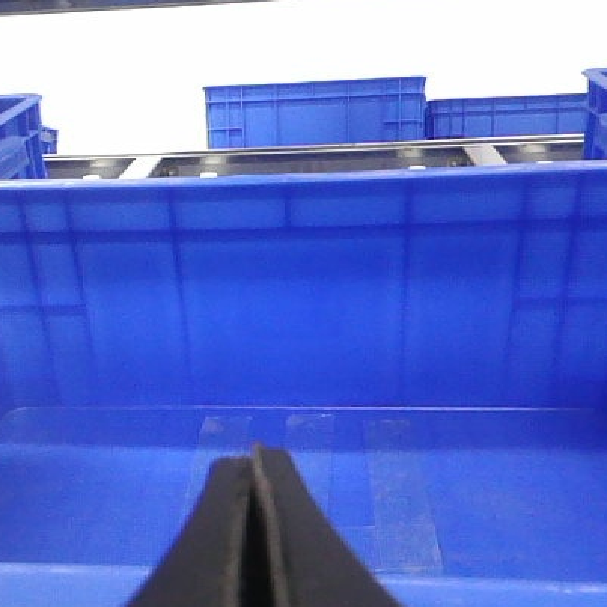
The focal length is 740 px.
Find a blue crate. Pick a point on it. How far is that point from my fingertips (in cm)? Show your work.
Where the fingertips would meet: pixel (256, 510), depth ≈ 11.7 cm
Blue crate: pixel (381, 109), depth ≈ 143.6 cm
Forward = object depth - fingertip depth = 143.6 - 11.7 = 131.9 cm
Right of the fingertips ≈ 27.5 cm
Down from the fingertips ≈ -41.3 cm
Straight-line distance = sqrt(forward^2 + right^2 + down^2) = sqrt(131.9^2 + 27.5^2 + (-41.3)^2) = 140.9 cm
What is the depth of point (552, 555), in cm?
37.3
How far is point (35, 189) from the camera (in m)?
0.449
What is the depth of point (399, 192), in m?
0.427
